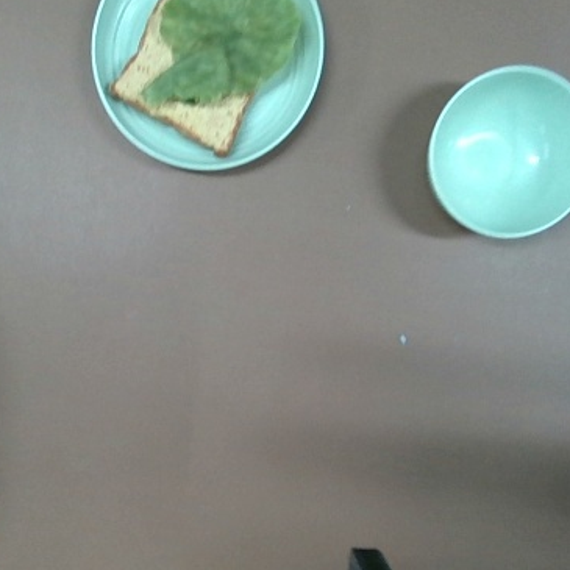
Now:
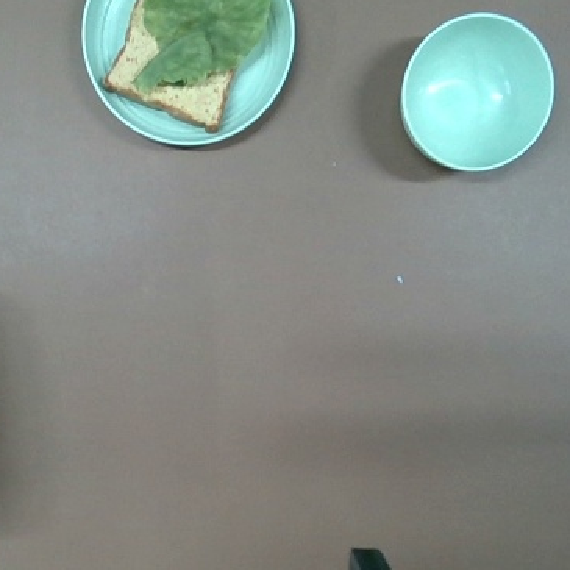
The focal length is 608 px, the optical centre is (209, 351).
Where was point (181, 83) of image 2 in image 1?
[193, 101]
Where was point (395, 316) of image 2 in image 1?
[393, 378]
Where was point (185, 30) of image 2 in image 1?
[203, 44]
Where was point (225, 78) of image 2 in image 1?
[241, 102]
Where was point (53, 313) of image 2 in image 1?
[28, 327]
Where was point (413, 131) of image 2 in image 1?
[437, 185]
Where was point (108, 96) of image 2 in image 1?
[113, 104]
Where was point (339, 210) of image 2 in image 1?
[347, 257]
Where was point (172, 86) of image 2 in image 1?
[183, 103]
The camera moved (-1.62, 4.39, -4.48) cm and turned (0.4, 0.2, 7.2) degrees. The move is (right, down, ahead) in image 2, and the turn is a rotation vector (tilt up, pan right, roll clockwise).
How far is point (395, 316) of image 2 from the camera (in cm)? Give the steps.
Same point in image 1: (393, 378)
Lens distortion: small
With the camera's turn undone = (393, 378) rotated by (-0.4, -0.2, -7.2) degrees = (393, 359)
Disparity in y = 359 - 316 = 43 px
Pixels from centre = 359 - 351 = 8 px
Depth = (focal length × move down - pixels from centre × move ahead) / disparity = (608 × 4.39 - 8 × (-4.48)) / 43 = (2669.12 - (-35.84)) / 43 = 2704.96 / 43 = 62.9 cm
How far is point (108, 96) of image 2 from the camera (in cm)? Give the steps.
Same point in image 1: (113, 104)
Lens distortion: small
With the camera's turn undone = (113, 104) rotated by (-0.4, -0.2, -7.2) degrees = (81, 123)
Disparity in x = 81 - 108 = -27 px
Pixels from centre = 81 - 209 = -128 px
Depth = (focal length × move right - pixels from centre × move ahead) / disparity = (608 × (-1.62) - (-128) × (-4.48)) / (-27) = (-984.96 - 573.44) / (-27) = -1558.4 / (-27) = 57.7 cm
